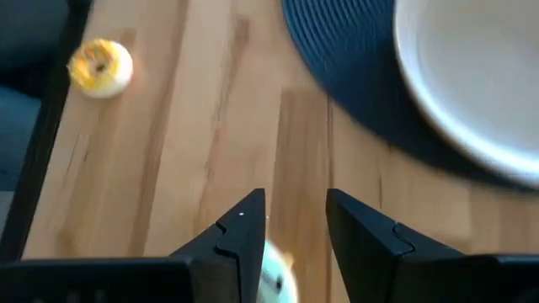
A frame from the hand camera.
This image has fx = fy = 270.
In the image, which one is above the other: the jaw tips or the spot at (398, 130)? the spot at (398, 130)
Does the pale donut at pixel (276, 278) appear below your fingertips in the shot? yes
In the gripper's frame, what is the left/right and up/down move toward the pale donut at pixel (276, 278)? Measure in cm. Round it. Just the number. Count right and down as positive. (-1, 6)
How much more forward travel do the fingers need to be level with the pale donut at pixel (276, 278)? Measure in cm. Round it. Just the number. 2
